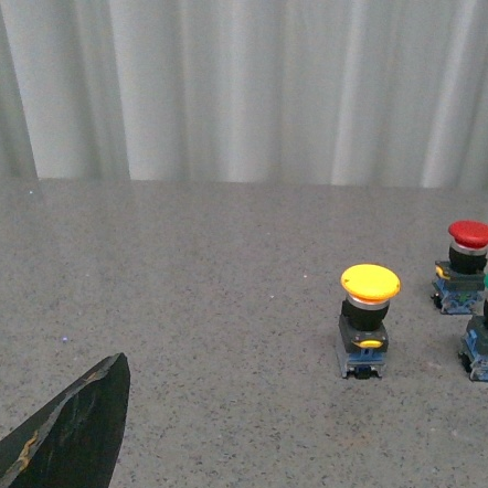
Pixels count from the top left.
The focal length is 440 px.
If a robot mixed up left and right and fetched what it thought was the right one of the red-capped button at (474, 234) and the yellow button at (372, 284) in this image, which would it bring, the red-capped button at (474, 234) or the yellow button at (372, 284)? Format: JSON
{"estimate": "the yellow button"}

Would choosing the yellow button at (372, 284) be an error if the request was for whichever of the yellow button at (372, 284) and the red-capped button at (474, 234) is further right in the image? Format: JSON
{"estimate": "yes"}

